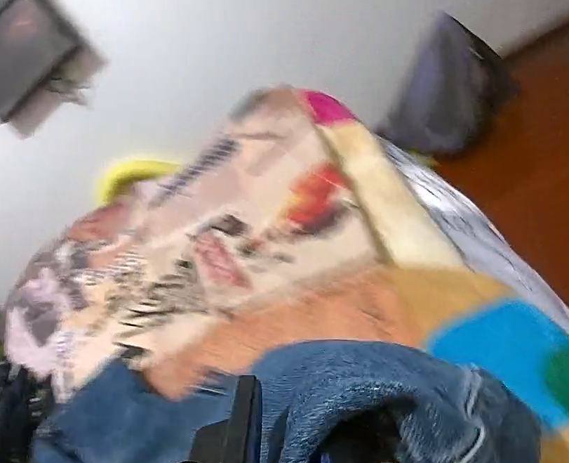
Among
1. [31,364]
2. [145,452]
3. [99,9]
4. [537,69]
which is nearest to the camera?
[145,452]

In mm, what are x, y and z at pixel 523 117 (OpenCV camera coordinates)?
(806, -407, 1280)

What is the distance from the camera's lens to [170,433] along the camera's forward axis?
0.29 m

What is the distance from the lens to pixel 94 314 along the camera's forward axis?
2.124 ft

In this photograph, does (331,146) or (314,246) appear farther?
(331,146)

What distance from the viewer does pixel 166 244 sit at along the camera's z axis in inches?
27.37

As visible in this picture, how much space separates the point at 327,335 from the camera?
300mm

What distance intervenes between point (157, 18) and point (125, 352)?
1.21 metres

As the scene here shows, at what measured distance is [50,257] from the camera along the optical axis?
0.80 m

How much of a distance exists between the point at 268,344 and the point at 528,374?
0.607 feet

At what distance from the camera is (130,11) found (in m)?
1.23

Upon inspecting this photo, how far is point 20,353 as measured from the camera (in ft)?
2.18

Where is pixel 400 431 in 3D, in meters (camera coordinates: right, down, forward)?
(0.028, 0.047, 0.093)

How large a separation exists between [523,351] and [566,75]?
61.48 inches

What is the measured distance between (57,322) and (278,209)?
446mm

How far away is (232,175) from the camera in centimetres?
71.3

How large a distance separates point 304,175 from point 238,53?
36.98 inches

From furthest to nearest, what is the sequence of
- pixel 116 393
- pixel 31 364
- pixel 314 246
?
pixel 31 364, pixel 314 246, pixel 116 393

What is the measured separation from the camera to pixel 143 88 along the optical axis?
1.37 metres

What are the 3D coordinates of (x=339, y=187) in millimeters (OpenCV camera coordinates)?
(72, -58, 566)

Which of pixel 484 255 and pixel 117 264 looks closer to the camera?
pixel 484 255

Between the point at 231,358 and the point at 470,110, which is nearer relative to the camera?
the point at 231,358

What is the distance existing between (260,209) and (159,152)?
98.7cm
